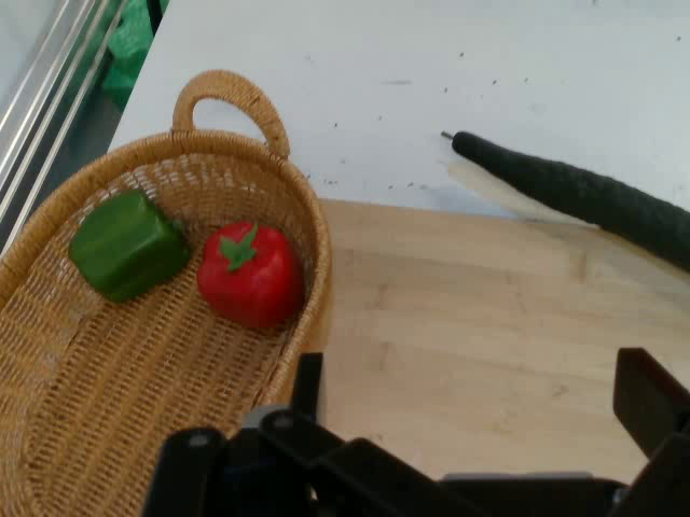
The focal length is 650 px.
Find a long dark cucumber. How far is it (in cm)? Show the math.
Location: (583, 189)
Edges: (566, 214), (586, 170)
Size in the image = sqrt((586 - 566)^2 + (214 - 170)^2) = 48 px
Actual size ≈ 3.5 cm
Depth = focal length * actual size / size in the image = 650 * 3.5 / 48 = 47.4 cm
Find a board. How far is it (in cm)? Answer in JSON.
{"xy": [463, 311], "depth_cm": 49.4}
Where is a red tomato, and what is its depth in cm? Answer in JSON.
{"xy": [250, 275], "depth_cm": 47.2}
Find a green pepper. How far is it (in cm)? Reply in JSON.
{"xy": [127, 246], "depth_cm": 51.0}
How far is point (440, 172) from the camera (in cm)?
58.1
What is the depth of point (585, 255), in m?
0.490
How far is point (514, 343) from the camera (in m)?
0.474
